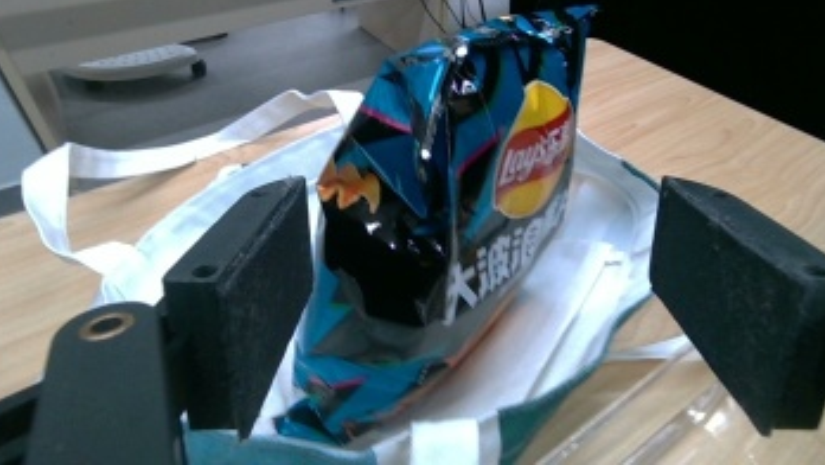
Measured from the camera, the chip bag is 17.5 cm away.
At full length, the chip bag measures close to 15.4 cm.
